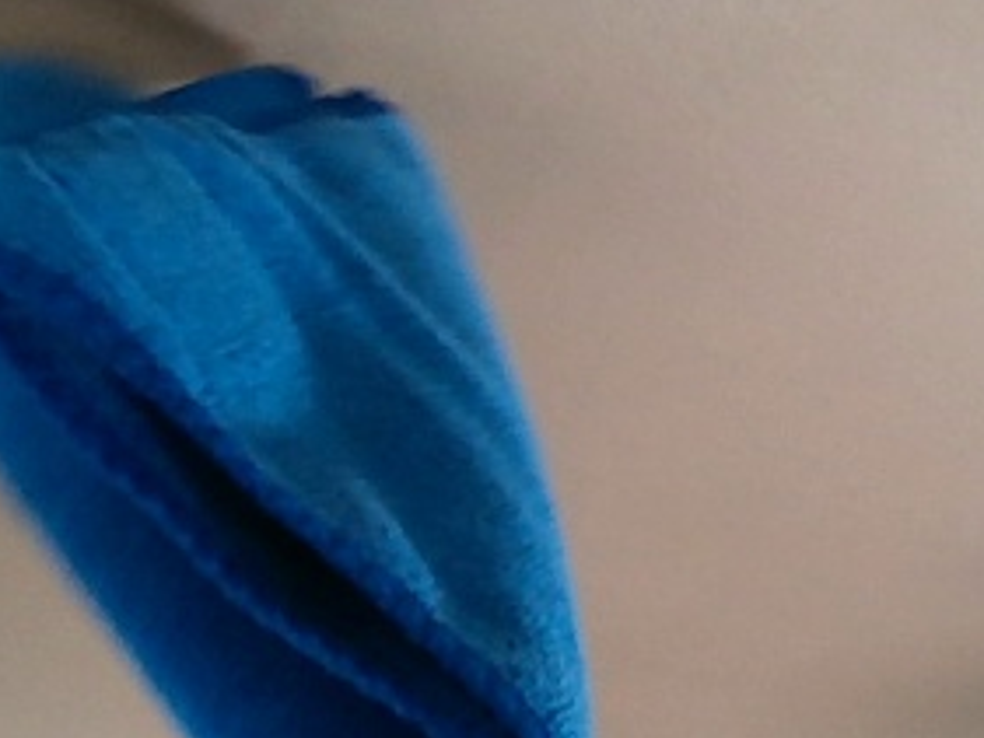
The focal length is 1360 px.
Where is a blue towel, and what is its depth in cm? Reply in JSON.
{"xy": [194, 309], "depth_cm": 16.8}
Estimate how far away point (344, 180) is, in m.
0.210
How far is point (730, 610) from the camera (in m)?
0.698
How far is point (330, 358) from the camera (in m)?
0.174
